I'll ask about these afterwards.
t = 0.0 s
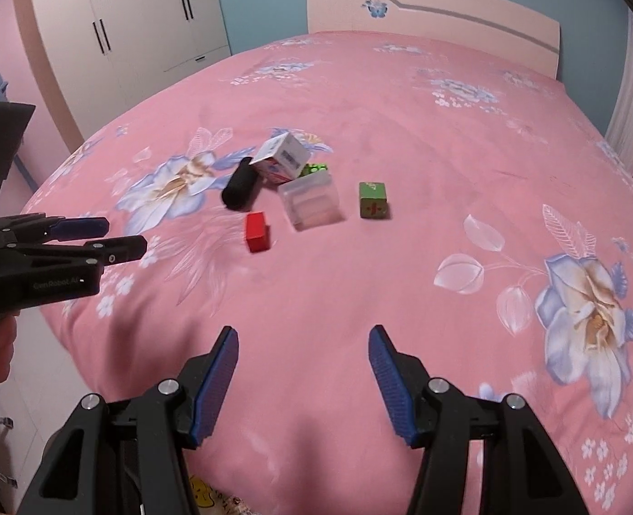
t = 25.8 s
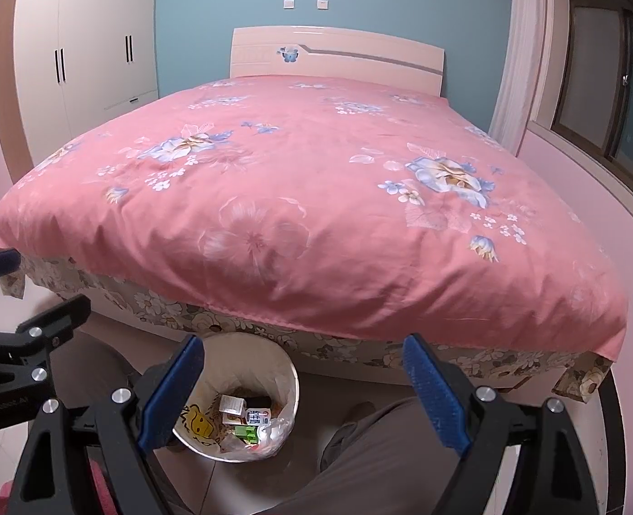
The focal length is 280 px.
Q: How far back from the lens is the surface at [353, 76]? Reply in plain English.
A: Along the camera's viewing axis, the surface at [353, 76] is 1917 mm out.
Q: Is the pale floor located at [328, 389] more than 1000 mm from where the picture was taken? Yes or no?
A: no
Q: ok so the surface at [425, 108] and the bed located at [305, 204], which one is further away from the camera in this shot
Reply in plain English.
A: Of the surface at [425, 108] and the bed located at [305, 204], the more distant from the viewpoint is the surface at [425, 108].
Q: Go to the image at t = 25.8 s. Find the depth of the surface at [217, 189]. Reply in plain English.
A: Measured from the camera, the surface at [217, 189] is 400 mm away.
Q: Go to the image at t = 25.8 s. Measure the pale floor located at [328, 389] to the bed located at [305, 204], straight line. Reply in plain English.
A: The 3D distance between the pale floor located at [328, 389] and the bed located at [305, 204] comes to 553 mm.
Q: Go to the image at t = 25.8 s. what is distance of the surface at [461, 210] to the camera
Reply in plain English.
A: The camera is separated from the surface at [461, 210] by 438 mm.
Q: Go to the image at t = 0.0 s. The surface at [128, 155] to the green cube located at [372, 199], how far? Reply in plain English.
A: The real-world distance between the surface at [128, 155] and the green cube located at [372, 199] is approximately 545 mm.
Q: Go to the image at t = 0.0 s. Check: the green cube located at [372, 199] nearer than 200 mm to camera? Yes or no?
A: no
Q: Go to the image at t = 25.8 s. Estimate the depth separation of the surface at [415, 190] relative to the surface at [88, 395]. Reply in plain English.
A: How much farther the surface at [415, 190] is than the surface at [88, 395] from the camera: 218 mm.
